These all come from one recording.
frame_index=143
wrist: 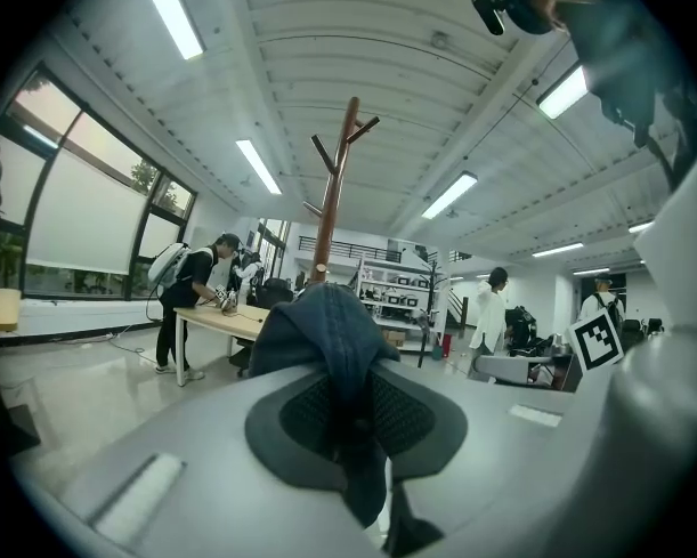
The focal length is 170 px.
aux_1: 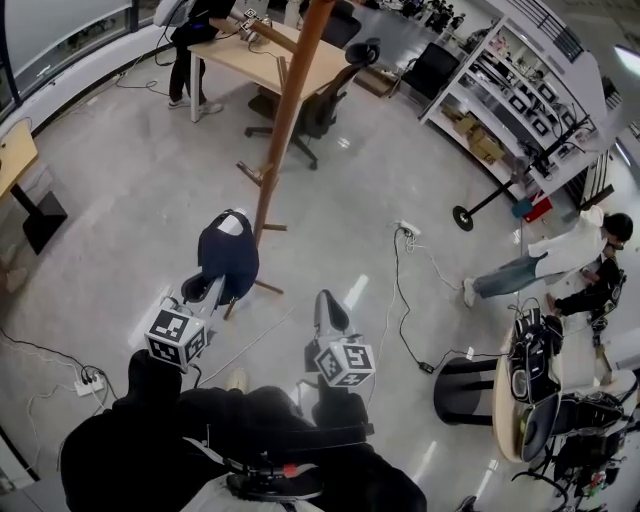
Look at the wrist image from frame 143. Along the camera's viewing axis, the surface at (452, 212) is 2.30 m out.
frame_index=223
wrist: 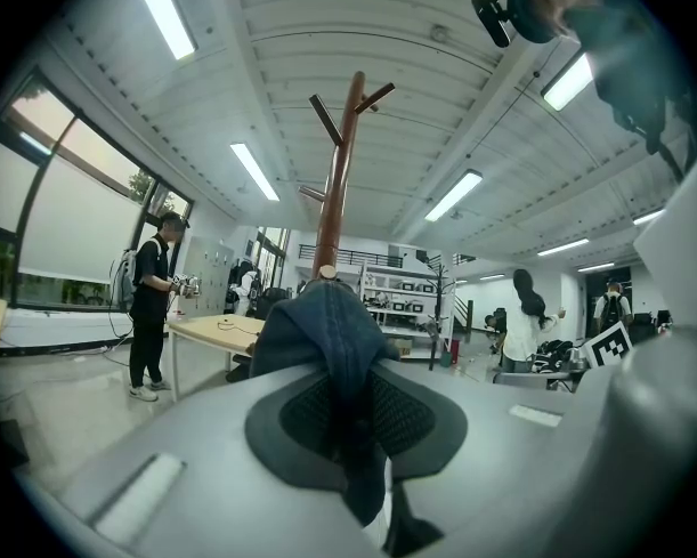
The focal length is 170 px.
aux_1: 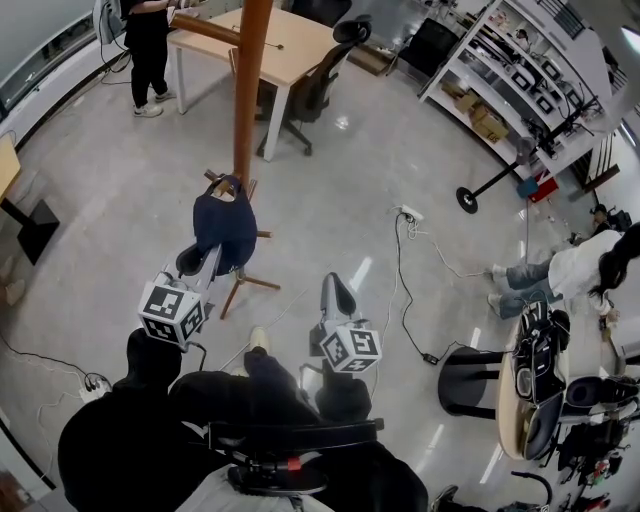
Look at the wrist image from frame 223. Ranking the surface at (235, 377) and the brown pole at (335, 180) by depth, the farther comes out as the surface at (235, 377).
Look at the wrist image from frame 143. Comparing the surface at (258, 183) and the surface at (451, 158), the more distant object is the surface at (258, 183).
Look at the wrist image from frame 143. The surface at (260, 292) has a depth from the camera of 2.17 m.
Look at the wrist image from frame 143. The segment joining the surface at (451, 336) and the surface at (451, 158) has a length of 3.40 m.
